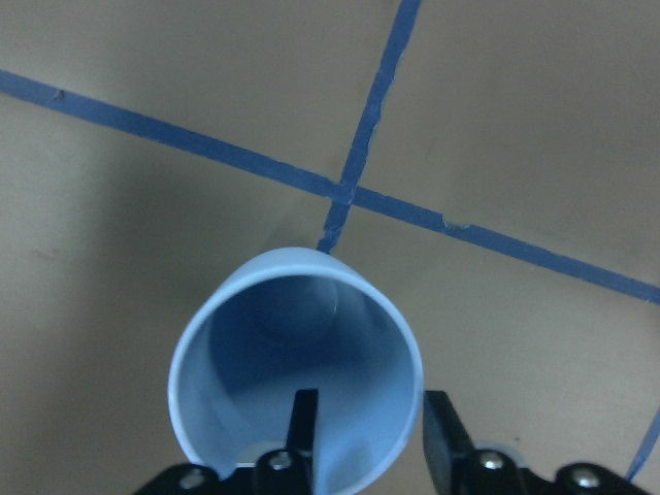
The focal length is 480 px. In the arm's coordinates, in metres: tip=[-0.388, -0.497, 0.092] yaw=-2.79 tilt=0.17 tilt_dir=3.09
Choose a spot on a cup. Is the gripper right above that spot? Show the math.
Cup: pixel (294, 322)
Spot straight below the gripper: (335, 340)
Error right in the image ≈ -0.019 m
Error up in the image ≈ 0.005 m
Image right, in the arm's axes = (cos(yaw), sin(yaw)) = (cos(-2.79), sin(-2.79)) = (-0.939, -0.344)
Image up, in the arm's axes = (-sin(yaw), cos(yaw)) = (0.344, -0.939)
Move = error right × image right + error up × image up = -0.019 × (-0.939, -0.344) + 0.005 × (0.344, -0.939) = (0.020, 0.002) m
New position = tip + move = (-0.388, -0.497) + (0.020, 0.002) = (-0.368, -0.495) m
Length of the move = √(0.020² + 0.002²) = 0.02010 m
Lined up (within 0.02 m)? 0.02010 ≥ 0.02, so no
